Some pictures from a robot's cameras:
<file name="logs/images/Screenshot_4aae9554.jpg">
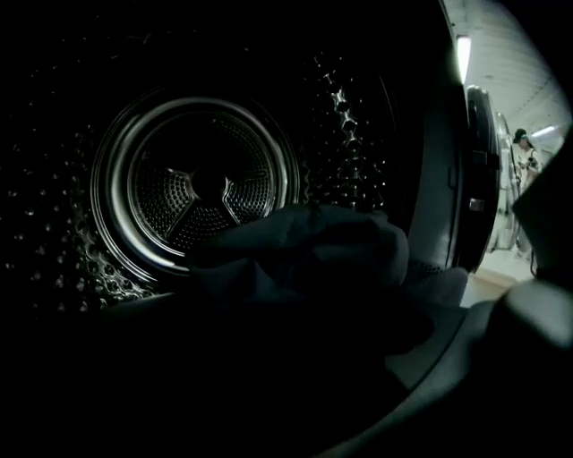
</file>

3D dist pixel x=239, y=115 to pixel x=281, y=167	20.9 centimeters
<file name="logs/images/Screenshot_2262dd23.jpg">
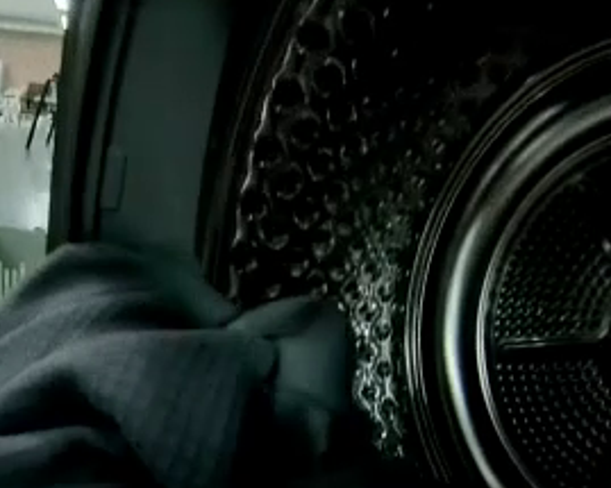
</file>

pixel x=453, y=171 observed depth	44.4 centimeters
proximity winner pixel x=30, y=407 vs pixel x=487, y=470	pixel x=30, y=407
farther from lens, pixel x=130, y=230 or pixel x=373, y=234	pixel x=373, y=234
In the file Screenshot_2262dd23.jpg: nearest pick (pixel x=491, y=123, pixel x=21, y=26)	pixel x=491, y=123
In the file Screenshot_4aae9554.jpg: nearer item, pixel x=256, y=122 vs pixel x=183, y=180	pixel x=183, y=180
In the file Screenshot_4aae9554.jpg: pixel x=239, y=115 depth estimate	31.2 centimeters
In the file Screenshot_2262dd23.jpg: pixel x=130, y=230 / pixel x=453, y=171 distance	40.3 centimeters
